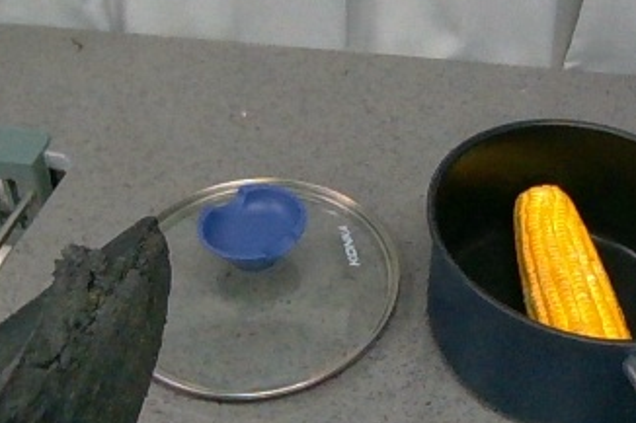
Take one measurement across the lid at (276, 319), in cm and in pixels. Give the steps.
Physical size ~ 12.4 cm
Endpoints: (275, 396), (280, 179)
Apparent size = sqrt((280 - 275)**2 + (396 - 179)**2) = 217 px
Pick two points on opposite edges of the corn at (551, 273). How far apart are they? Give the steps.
Physical size ~ 4.3 cm
Endpoints: (523, 285), (597, 256)
Apparent size = sqrt((597 - 523)**2 + (285 - 256)**2) = 79 px
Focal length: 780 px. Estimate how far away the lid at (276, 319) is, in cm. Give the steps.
Depth = focal length * physical size / apparent size = 780 * 12.4 / 217 = 44.6 cm
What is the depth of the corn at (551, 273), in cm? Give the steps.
Depth = focal length * physical size / apparent size = 780 * 4.3 / 79 = 42.5 cm
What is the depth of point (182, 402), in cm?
40.6
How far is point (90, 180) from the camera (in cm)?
55.5
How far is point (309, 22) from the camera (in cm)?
70.7
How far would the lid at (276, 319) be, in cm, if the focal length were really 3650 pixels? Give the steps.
Depth = focal length * physical size / apparent size = 3650 * 12.4 / 217 = 208.6 cm
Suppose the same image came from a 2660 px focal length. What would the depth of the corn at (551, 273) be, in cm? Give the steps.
Depth = focal length * physical size / apparent size = 2660 * 4.3 / 79 = 144.8 cm
